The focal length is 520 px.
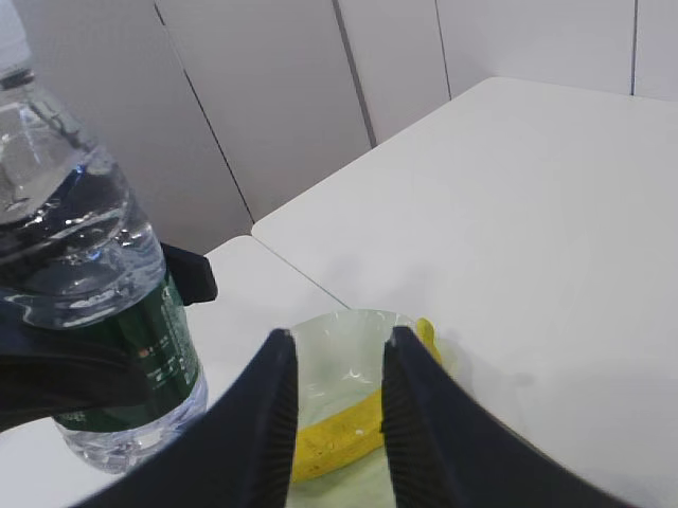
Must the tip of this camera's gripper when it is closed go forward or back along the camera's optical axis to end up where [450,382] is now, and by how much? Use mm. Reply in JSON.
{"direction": "back", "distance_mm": 29}

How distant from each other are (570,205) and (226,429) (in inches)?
26.64

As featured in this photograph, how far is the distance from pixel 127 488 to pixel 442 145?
878mm

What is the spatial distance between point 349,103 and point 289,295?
3.129 ft

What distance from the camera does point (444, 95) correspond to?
4.055ft

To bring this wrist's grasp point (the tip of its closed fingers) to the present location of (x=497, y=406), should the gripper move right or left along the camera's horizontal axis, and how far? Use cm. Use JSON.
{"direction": "right", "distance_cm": 14.2}

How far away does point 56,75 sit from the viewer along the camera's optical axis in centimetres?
113.2

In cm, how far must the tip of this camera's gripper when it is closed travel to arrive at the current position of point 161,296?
8.4

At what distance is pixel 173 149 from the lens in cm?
134.6

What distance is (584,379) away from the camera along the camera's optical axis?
18.65 inches

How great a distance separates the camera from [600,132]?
0.79 metres

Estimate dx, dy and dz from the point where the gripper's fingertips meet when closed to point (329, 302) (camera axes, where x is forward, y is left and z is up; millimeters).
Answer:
(525, 13, -60)

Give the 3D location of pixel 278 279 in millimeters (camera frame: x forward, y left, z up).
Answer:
(713, 87, -64)

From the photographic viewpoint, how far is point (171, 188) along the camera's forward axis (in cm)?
138.0

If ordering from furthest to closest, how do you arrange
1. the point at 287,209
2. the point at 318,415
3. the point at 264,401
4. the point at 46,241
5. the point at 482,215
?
the point at 287,209 → the point at 482,215 → the point at 318,415 → the point at 46,241 → the point at 264,401

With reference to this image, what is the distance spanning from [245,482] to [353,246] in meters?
0.67

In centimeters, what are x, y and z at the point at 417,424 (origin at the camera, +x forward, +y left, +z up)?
(8.1, -1.2, -3.0)

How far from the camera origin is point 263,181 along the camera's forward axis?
1.51 meters

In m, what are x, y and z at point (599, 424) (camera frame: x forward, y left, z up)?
(0.437, -0.215, -0.160)

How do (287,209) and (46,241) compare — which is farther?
(287,209)

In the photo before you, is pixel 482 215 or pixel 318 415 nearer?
pixel 318 415

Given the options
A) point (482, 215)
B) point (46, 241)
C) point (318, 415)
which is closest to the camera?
point (46, 241)

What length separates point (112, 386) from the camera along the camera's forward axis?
0.564 feet

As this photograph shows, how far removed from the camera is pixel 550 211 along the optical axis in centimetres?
67.7

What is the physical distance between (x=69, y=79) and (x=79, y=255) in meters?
1.17

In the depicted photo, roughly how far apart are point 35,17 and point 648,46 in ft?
3.74

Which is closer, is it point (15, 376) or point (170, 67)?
point (15, 376)
